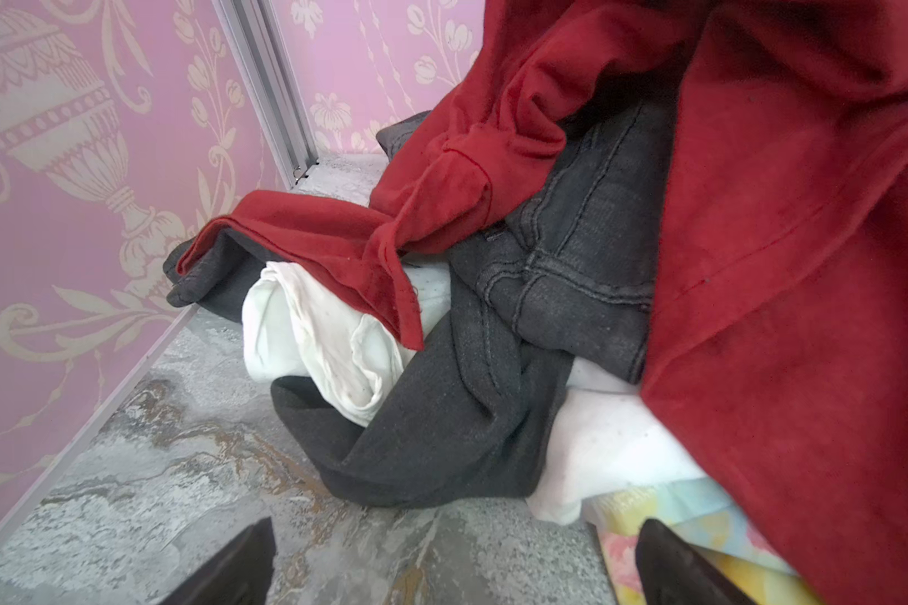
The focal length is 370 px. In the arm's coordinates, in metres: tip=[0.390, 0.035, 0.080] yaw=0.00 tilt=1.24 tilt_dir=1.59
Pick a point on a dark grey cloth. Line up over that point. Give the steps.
Dark grey cloth: at (453, 440)
Going straight down, the gripper lands at: (460, 603)
Offset right in the image ≈ -0.001 m
Offset up in the image ≈ 0.040 m
Image right, in the arm's axes = (cos(yaw), sin(yaw)) = (cos(0.00), sin(0.00)) = (1.000, 0.000)
Image up, in the arm's axes = (-sin(yaw), cos(yaw)) = (0.000, 1.000)
Move = offset right × image right + offset up × image up = -0.001 × (1.000, 0.000) + 0.040 × (0.000, 1.000) = (-0.001, 0.040) m
Goal = tip + move = (0.390, 0.035) + (-0.001, 0.040) = (0.389, 0.075) m
Length of the move = √((-0.001)² + 0.040²) = 0.040 m
Already lined up (within 0.02 m)? 0.040 ≥ 0.02, so no
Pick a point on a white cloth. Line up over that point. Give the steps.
White cloth: at (611, 447)
Going straight down, the gripper lands at: (460, 603)
Offset right in the image ≈ 0.056 m
Offset up in the image ≈ 0.034 m
Image right, in the arm's axes = (cos(yaw), sin(yaw)) = (cos(0.00), sin(0.00)) = (1.000, 0.000)
Image up, in the arm's axes = (-sin(yaw), cos(yaw)) = (0.000, 1.000)
Move = offset right × image right + offset up × image up = 0.056 × (1.000, 0.000) + 0.034 × (0.000, 1.000) = (0.056, 0.034) m
Goal = tip + move = (0.390, 0.035) + (0.056, 0.034) = (0.446, 0.069) m
Length of the move = √(0.056² + 0.034²) = 0.066 m
Already lined up (within 0.02 m)? 0.066 ≥ 0.02, so no
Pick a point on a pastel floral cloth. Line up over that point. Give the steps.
Pastel floral cloth: at (693, 507)
Going straight down, the gripper lands at: (460, 603)
Offset right in the image ≈ 0.082 m
Offset up in the image ≈ 0.018 m
Image right, in the arm's axes = (cos(yaw), sin(yaw)) = (cos(0.00), sin(0.00)) = (1.000, 0.000)
Image up, in the arm's axes = (-sin(yaw), cos(yaw)) = (0.000, 1.000)
Move = offset right × image right + offset up × image up = 0.082 × (1.000, 0.000) + 0.018 × (0.000, 1.000) = (0.082, 0.018) m
Goal = tip + move = (0.390, 0.035) + (0.082, 0.018) = (0.472, 0.053) m
Length of the move = √(0.082² + 0.018²) = 0.084 m
Already lined up (within 0.02 m)? 0.084 ≥ 0.02, so no
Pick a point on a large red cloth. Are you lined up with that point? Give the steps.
Large red cloth: at (819, 376)
Going straight down, the gripper lands at: (460, 603)
Offset right in the image ≈ 0.108 m
Offset up in the image ≈ 0.036 m
Image right, in the arm's axes = (cos(yaw), sin(yaw)) = (cos(0.00), sin(0.00)) = (1.000, 0.000)
Image up, in the arm's axes = (-sin(yaw), cos(yaw)) = (0.000, 1.000)
Move = offset right × image right + offset up × image up = 0.108 × (1.000, 0.000) + 0.036 × (0.000, 1.000) = (0.108, 0.036) m
Goal = tip + move = (0.390, 0.035) + (0.108, 0.036) = (0.498, 0.071) m
Length of the move = √(0.108² + 0.036²) = 0.114 m
Lined up (within 0.02 m)? 0.114 ≥ 0.02, so no
